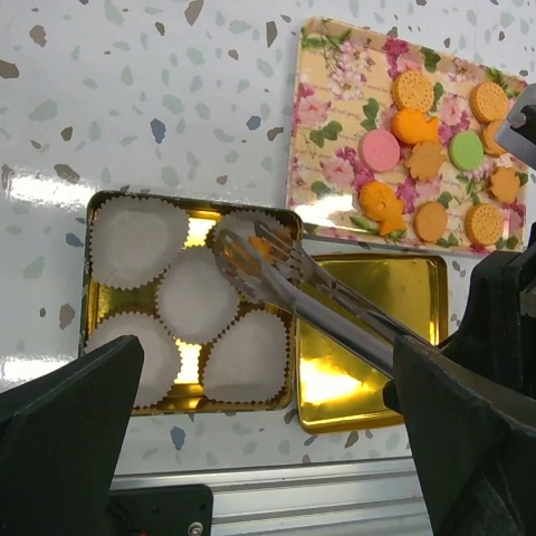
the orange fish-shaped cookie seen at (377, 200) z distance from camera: 43.4cm
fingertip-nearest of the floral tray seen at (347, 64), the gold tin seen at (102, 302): The gold tin
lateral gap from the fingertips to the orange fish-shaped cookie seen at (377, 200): Right 9.8cm
